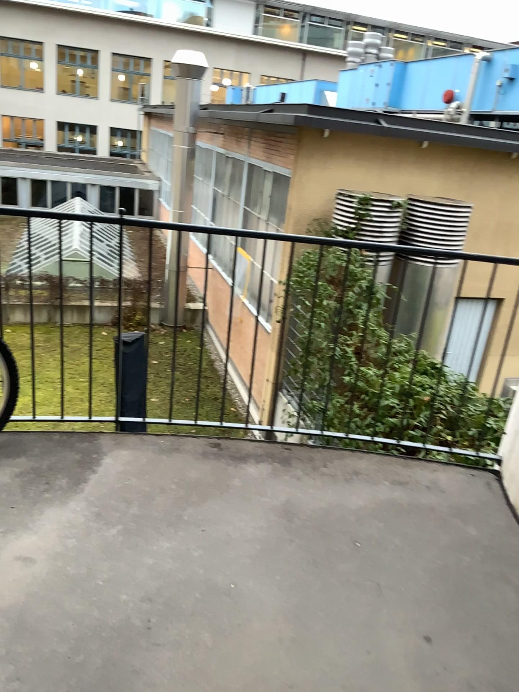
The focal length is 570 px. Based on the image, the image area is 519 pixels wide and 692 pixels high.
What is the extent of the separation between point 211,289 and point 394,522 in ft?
4.22

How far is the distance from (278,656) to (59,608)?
0.68 m

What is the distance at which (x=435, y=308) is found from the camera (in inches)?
105

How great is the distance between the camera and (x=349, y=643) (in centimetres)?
176

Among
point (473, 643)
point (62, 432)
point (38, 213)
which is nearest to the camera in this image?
point (473, 643)

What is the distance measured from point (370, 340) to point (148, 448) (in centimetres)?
116

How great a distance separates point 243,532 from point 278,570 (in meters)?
0.22

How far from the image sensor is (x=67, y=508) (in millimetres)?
2189

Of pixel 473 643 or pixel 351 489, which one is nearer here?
pixel 473 643

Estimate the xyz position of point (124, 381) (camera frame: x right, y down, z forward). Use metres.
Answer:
(-0.63, 0.20, 2.71)

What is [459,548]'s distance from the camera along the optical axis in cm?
223

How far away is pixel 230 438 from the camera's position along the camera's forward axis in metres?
2.81

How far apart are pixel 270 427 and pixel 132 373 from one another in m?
0.72

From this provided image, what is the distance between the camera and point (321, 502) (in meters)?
2.42

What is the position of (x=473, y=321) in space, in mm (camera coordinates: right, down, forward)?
(990, -77, 2650)

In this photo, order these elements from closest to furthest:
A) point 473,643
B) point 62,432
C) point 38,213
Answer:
1. point 473,643
2. point 38,213
3. point 62,432

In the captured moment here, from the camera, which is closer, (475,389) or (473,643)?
(473,643)

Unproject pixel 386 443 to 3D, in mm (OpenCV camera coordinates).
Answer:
(633, 518, 2838)

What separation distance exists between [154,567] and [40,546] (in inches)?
15.9

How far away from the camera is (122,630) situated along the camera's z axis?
171 centimetres

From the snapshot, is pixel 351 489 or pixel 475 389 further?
pixel 475 389

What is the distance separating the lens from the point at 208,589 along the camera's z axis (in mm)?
1897

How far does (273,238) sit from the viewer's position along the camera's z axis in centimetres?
252
